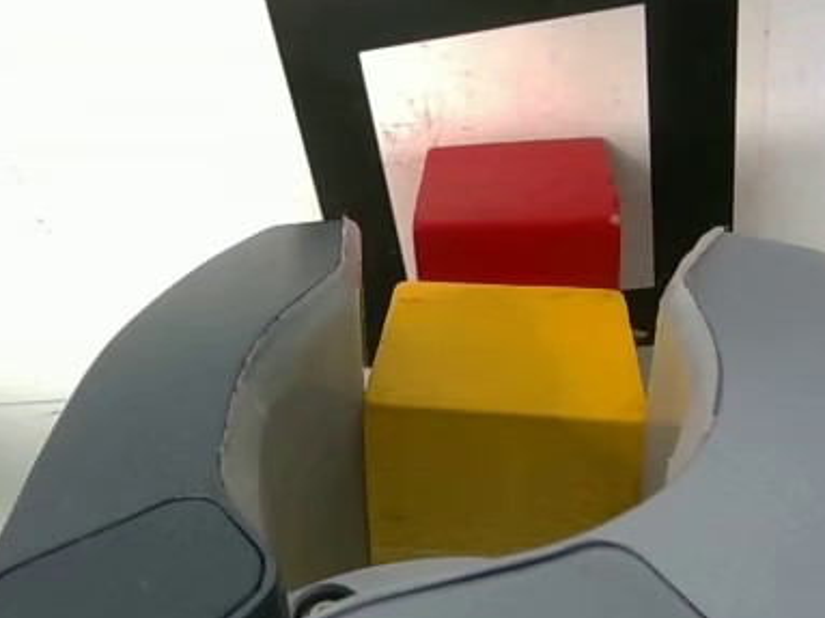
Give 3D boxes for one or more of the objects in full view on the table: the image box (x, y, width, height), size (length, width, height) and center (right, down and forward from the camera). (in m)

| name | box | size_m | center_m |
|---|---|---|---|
| red cube | [414, 138, 206, 151] | [0.039, 0.016, 0.040] | [0.022, -0.023, 0.183] |

